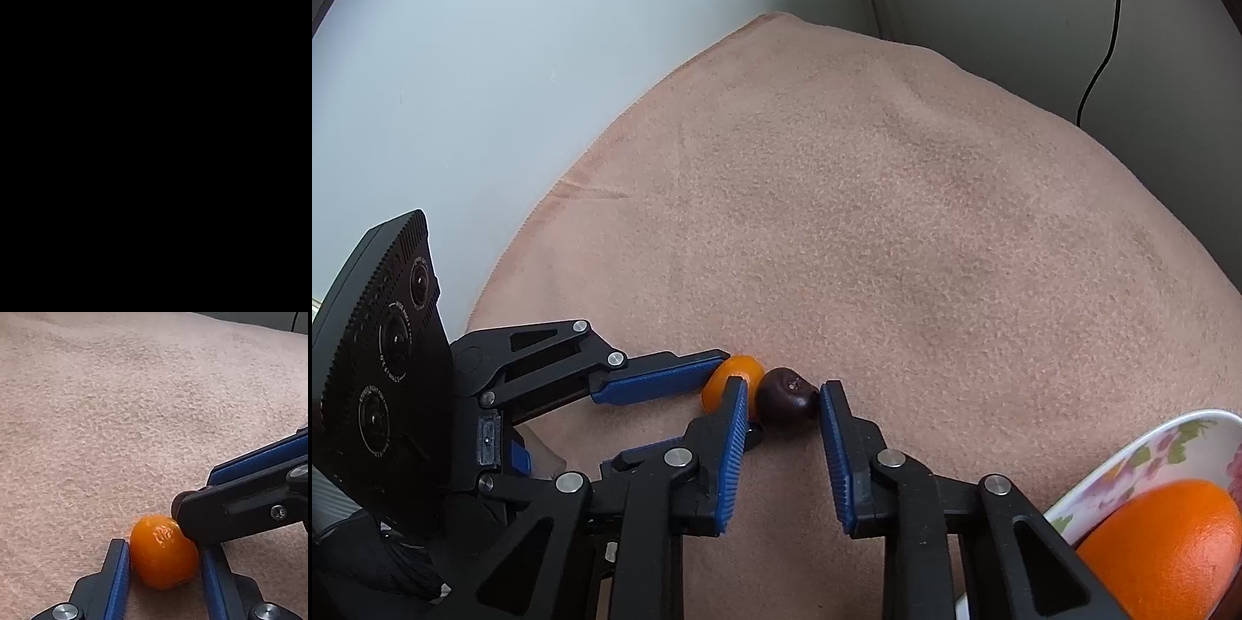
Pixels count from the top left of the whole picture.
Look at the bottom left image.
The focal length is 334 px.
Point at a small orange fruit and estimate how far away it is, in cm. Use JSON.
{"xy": [164, 550], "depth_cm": 11.0}
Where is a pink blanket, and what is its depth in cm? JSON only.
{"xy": [11, 427], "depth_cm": 14.8}
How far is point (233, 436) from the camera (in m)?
0.173
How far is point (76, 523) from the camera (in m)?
0.126
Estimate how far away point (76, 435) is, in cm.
15.4
